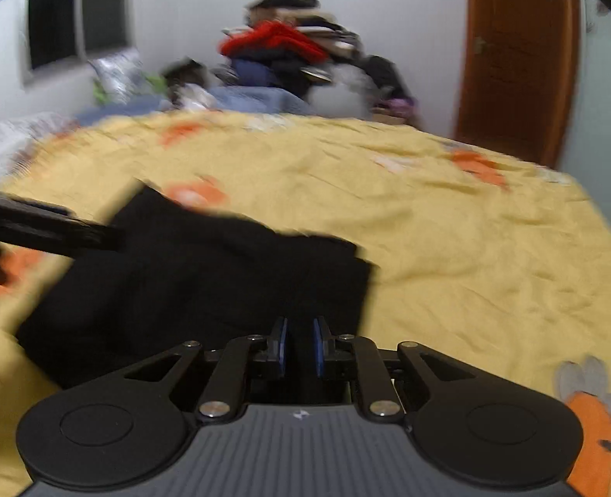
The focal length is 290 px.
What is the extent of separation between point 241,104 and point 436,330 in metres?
0.91

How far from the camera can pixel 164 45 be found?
2083 millimetres

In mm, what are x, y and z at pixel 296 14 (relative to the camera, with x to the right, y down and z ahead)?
(-51, -1562, 1479)

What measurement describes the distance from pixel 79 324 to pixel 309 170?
0.32 metres

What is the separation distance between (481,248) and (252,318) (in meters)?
0.22

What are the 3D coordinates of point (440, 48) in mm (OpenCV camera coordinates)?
(1013, -1502, 1622)

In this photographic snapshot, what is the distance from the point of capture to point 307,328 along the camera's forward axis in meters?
0.15

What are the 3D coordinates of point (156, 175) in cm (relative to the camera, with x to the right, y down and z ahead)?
(-22.6, -11.3, 39.2)

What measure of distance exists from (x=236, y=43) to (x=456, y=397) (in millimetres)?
2055

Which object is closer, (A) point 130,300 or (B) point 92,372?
(B) point 92,372

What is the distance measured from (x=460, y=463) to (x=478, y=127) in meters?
2.44

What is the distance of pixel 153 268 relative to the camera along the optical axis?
20.1cm

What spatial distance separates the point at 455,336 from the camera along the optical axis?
17.5cm

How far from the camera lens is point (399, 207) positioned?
0.30m

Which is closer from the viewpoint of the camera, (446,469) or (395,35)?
(446,469)

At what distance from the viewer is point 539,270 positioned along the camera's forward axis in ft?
0.71

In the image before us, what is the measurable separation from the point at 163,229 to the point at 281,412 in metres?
0.23

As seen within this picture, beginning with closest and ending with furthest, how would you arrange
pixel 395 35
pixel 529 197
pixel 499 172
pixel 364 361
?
pixel 364 361 → pixel 529 197 → pixel 499 172 → pixel 395 35

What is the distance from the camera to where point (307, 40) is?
4.880 ft

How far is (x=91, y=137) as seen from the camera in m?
0.61

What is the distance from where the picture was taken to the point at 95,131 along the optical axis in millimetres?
647

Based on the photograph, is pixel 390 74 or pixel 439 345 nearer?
pixel 439 345

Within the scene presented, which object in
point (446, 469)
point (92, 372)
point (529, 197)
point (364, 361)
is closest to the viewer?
point (446, 469)
